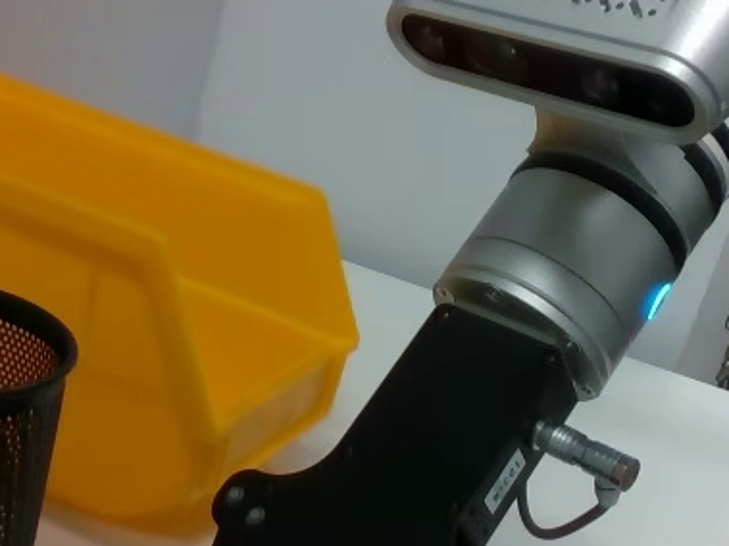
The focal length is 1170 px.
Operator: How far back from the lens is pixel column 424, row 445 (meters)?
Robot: 0.29m
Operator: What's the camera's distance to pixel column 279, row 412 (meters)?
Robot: 0.47m
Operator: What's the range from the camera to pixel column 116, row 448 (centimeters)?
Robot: 43cm
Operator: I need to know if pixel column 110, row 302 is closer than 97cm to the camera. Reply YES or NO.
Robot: YES
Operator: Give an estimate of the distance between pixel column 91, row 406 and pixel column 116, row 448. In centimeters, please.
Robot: 2cm
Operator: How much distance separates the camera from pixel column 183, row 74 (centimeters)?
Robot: 85cm
